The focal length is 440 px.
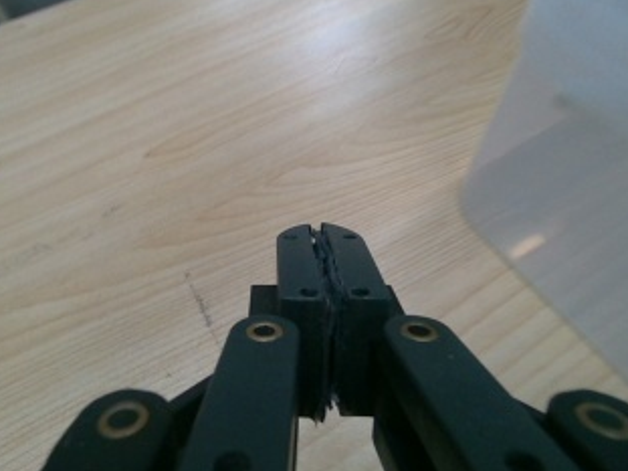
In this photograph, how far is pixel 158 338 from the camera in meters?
0.185

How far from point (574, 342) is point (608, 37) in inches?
4.65

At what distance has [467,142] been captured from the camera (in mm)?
247

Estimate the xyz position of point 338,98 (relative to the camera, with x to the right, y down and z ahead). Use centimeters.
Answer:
(1.4, -8.2, 26.4)

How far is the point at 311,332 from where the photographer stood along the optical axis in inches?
3.20

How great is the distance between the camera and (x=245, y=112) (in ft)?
0.841

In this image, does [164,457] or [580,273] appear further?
[580,273]

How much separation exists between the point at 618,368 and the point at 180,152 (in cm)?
22.5

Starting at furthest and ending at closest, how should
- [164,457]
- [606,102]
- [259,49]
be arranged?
1. [259,49]
2. [606,102]
3. [164,457]

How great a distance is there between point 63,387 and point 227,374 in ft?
0.491

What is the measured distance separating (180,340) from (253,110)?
0.464 feet

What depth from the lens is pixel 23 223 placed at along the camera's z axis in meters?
0.213

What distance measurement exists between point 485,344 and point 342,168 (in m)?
0.109

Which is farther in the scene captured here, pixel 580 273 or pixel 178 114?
pixel 178 114

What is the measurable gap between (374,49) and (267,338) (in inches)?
10.25

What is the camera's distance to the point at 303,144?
244mm

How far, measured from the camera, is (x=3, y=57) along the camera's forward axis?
0.281 metres

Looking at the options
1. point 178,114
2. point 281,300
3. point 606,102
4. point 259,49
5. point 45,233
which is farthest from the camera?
point 259,49

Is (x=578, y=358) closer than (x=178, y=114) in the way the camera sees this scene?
Yes

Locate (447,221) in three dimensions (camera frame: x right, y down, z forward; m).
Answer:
(0.064, -0.007, 0.221)

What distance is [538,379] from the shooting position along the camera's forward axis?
0.598 feet

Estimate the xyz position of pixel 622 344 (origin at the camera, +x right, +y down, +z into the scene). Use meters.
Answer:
(0.117, 0.042, 0.178)

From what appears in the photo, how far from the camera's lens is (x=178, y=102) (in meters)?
0.260
